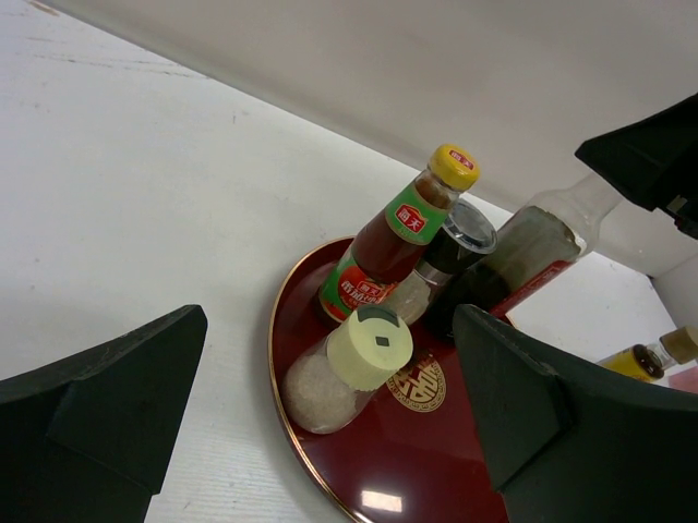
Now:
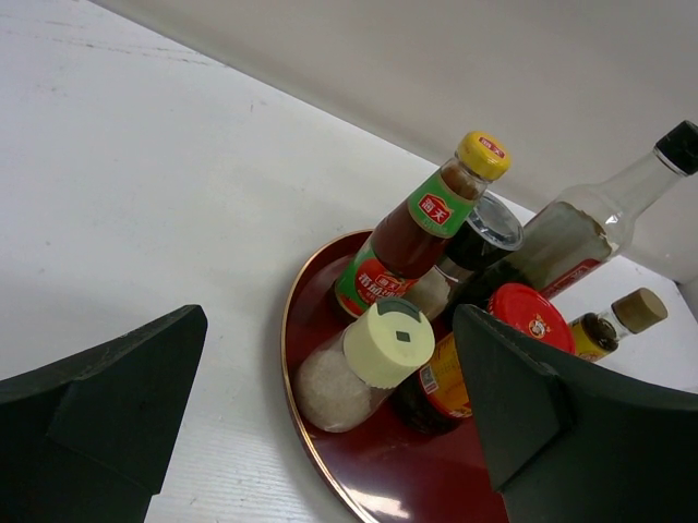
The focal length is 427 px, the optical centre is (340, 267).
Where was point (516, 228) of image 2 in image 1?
[490, 232]
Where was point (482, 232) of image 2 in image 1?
[457, 237]
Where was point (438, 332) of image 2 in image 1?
[417, 336]
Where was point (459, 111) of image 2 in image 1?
[437, 116]
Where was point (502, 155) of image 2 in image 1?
[471, 166]
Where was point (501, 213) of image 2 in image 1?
[475, 218]
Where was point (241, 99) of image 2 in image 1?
[223, 110]
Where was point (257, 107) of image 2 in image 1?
[240, 117]
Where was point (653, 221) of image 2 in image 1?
[627, 217]
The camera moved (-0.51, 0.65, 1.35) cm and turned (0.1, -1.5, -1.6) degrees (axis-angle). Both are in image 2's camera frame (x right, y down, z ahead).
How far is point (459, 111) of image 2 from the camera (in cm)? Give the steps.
Same point in image 1: (437, 116)
Lens distortion: small
Corrected for the turn = (437, 116) rotated by (-0.1, 1.5, 1.6) degrees = (453, 119)
Parallax in y = 119 − 111 = 8 px, too small to triangulate
Depth ≈ 59.6 cm
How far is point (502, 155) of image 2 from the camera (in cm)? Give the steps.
Same point in image 1: (471, 166)
Lens distortion: small
Corrected for the turn = (471, 166) rotated by (-0.1, 1.5, 1.6) degrees = (486, 170)
Parallax in x = 486 − 502 = -16 px
Pixels from centre = 486 − 340 = 146 px
Depth = (focal length × move right − pixels from centre × move ahead) ÷ parallax = (427 × (-0.51) − 146 × 1.35) ÷ (-16) = (-217.77 − 197.1) ÷ (-16) = -414.87 ÷ (-16) = 25.9 cm
